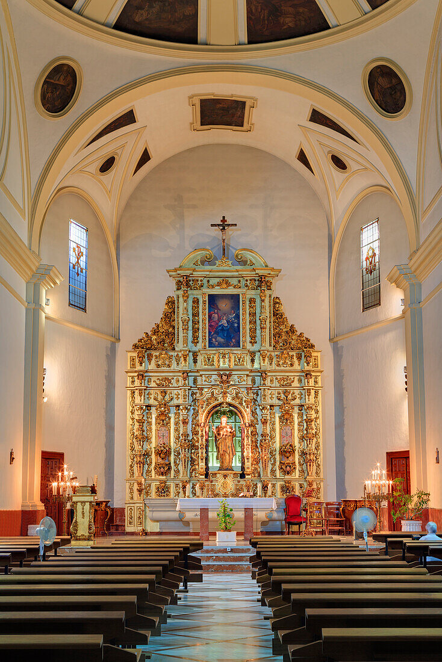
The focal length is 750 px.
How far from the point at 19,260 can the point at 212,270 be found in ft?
23.8

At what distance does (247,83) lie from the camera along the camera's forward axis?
58.9 ft

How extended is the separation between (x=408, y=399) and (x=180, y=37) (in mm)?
9510

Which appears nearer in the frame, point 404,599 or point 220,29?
point 404,599

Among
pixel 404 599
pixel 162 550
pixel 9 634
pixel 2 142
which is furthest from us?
pixel 2 142

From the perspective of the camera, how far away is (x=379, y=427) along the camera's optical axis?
19.5 meters

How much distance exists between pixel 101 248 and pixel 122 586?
17.6 meters

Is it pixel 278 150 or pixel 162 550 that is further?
pixel 278 150

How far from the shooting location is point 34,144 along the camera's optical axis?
16156 millimetres

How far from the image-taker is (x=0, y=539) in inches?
420

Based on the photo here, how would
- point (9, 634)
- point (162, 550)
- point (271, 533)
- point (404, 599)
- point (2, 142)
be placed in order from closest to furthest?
1. point (9, 634)
2. point (404, 599)
3. point (162, 550)
4. point (2, 142)
5. point (271, 533)

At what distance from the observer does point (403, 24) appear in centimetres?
1479

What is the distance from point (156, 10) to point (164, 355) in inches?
362

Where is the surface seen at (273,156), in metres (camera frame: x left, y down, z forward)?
(-1.61, -5.33, 22.91)

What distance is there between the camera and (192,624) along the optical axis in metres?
7.71

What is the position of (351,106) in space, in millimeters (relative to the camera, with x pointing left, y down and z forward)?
(-2947, -5060, 16844)

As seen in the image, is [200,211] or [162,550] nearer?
[162,550]

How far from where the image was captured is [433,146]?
15.5 meters

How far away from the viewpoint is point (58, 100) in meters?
16.1

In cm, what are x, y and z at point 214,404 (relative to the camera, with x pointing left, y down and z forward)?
(19, 205, 2097)

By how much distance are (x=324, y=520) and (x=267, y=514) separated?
4.75 ft

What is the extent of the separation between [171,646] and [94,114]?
13085 millimetres

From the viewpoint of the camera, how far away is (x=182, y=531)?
19984 millimetres
